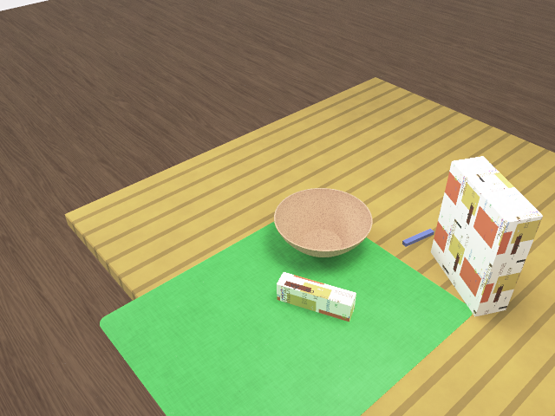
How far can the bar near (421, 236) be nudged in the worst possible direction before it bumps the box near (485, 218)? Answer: 1.2 inches
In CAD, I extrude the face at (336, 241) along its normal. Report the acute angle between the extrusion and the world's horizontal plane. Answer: 89°
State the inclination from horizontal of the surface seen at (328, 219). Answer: 44°
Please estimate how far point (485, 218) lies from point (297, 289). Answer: 10.8 inches
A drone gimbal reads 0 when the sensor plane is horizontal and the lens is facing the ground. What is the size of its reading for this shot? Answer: 51°
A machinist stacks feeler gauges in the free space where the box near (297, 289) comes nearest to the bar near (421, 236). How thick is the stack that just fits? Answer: 6.5 inches
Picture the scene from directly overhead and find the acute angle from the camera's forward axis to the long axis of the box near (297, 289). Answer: 67°
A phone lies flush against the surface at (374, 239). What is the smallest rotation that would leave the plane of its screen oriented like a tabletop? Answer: 2°
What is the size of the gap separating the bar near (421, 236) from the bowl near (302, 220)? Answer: 2.8 inches
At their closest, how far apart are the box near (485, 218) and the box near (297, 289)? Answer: 6.4 inches
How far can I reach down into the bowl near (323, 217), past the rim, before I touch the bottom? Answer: 2.1 inches
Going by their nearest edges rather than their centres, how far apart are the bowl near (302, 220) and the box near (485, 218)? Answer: 3.9 inches
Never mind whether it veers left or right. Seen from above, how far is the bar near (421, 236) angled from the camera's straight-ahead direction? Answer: 61°
